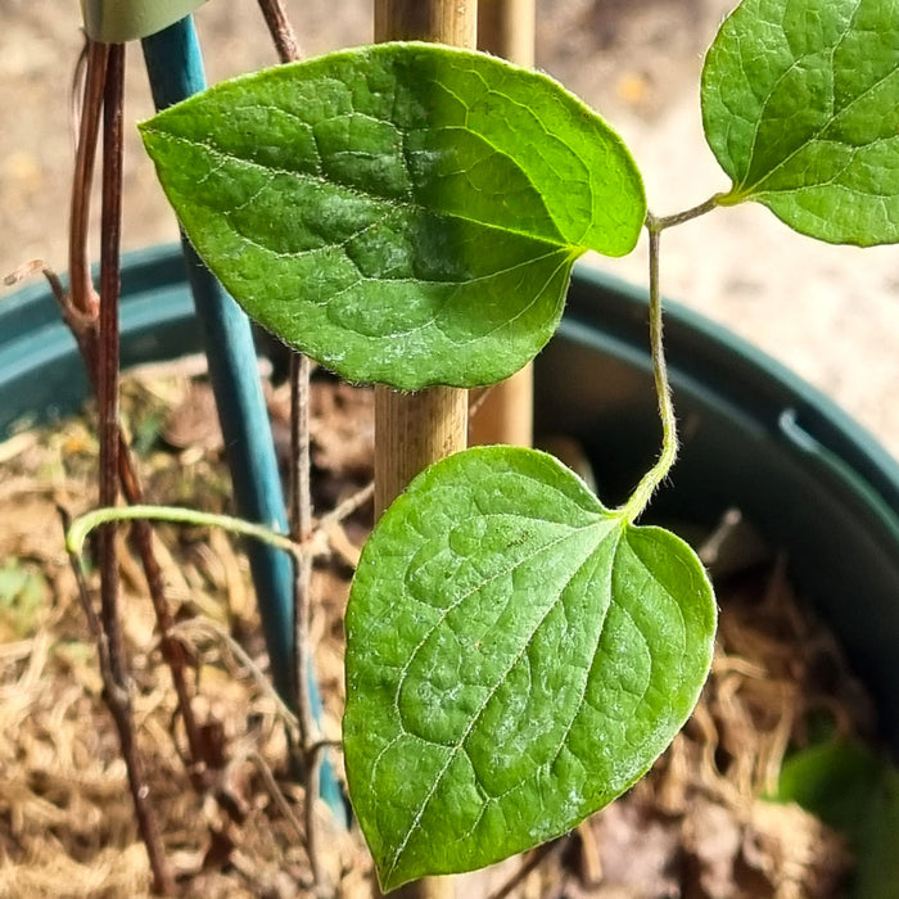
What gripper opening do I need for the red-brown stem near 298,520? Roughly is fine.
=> around 4 mm
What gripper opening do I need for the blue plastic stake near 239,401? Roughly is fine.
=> around 7 mm
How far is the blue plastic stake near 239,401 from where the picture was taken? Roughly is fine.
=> around 311 mm
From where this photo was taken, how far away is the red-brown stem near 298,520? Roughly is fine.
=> around 312 mm
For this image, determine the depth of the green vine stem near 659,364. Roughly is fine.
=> around 219 mm
